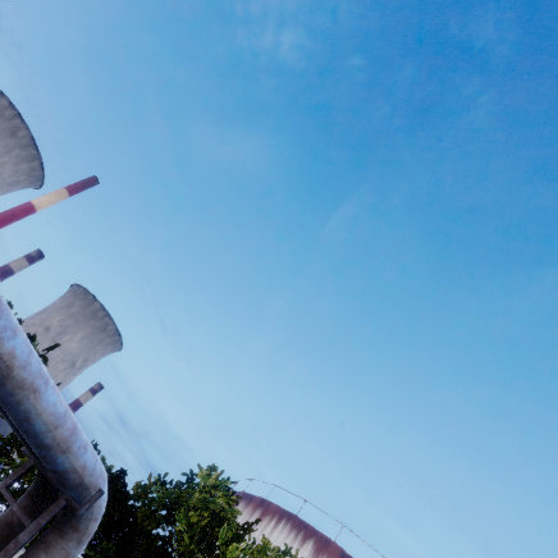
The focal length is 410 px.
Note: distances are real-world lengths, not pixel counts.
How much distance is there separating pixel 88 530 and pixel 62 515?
1.43ft

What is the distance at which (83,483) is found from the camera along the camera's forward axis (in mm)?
5480

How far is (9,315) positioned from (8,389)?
845 millimetres

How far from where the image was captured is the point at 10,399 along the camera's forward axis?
4.48 metres

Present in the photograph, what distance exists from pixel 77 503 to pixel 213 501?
6.03 metres

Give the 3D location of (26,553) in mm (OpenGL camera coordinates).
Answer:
(-3414, -3664, -5448)

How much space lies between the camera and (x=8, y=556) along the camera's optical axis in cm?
496

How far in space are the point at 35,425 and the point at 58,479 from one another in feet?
3.51

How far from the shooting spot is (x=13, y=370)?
4.35 m

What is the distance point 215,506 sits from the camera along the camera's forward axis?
36.2ft

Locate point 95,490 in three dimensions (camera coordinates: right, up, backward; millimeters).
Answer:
(-2576, -2923, -5665)

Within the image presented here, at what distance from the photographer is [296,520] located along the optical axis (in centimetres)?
7125

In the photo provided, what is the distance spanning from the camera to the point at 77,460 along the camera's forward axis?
17.4 feet

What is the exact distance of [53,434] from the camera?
16.2 feet

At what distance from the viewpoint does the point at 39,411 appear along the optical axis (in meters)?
4.70

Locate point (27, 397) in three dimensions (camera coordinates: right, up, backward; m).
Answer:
(-2.88, -1.34, -4.56)
